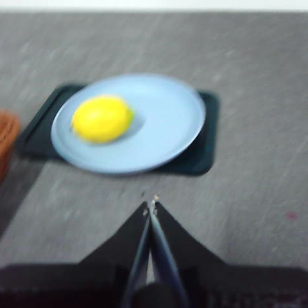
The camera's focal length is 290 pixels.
Query: Is the plate at (165, 122) farther from the camera than the lemon at (99, 119)? Format: JSON
Result: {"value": true}
Query: Let me know the depth of pixel (265, 142). (in m) Format: JSON
Result: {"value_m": 0.377}
Query: Guess how far pixel (137, 276) is from the lens. (in m) Format: JSON
Result: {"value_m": 0.090}
Query: In the actual world, the plate at (165, 122) is how far from the lemon at (99, 119)? (in m) Format: JSON
Result: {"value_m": 0.098}
Query: Does the camera see pixel (26, 77) at a greater distance than pixel (87, 237)? Format: JSON
Result: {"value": true}
Query: Nearer to camera: pixel (17, 245), or pixel (210, 19)? Format: JSON
Result: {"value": "pixel (17, 245)"}
